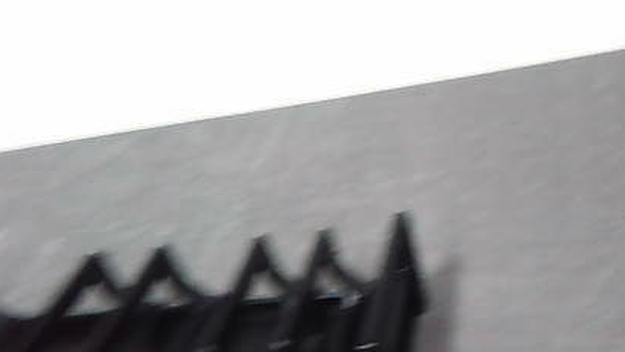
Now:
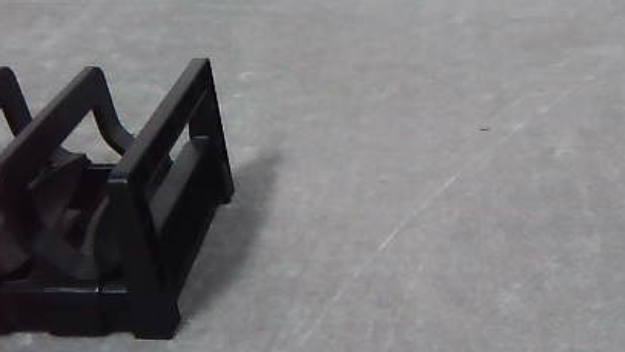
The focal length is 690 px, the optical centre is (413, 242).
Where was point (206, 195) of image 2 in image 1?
[408, 313]
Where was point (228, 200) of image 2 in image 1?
[423, 310]
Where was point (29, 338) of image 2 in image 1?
out of view
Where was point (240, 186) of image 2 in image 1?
[432, 296]
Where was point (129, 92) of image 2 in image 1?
[329, 210]
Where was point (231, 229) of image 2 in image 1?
[431, 339]
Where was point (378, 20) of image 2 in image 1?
[523, 99]
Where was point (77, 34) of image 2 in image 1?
[277, 150]
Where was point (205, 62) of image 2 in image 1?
[400, 215]
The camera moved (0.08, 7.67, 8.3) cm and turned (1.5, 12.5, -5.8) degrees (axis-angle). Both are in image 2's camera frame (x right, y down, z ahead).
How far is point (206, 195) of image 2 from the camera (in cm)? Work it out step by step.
In image 1: (408, 313)
Lens distortion: small
Corrected for the turn = (408, 313) rotated by (-1.5, -12.5, 5.8) degrees = (246, 325)
Shift in y = 325 - 195 = 130 px
Pixels from centre = 325 - 242 = 83 px
Depth = (focal length × move down - pixels from centre × move ahead) / shift = (690 × 7.67 - 83 × 8.3) / 130 = (5292.3 - 688.9) / 130 = 4603.4 / 130 = 35.4 cm
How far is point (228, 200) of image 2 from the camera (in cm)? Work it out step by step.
In image 1: (423, 310)
Lens distortion: small
Corrected for the turn = (423, 310) rotated by (-1.5, -12.5, 5.8) degrees = (262, 323)
Shift in y = 323 - 200 = 123 px
Pixels from centre = 323 - 242 = 81 px
Depth = (focal length × move down - pixels from centre × move ahead) / shift = (690 × 7.67 - 81 × 8.3) / 123 = (5292.3 - 672.3) / 123 = 4620 / 123 = 37.6 cm
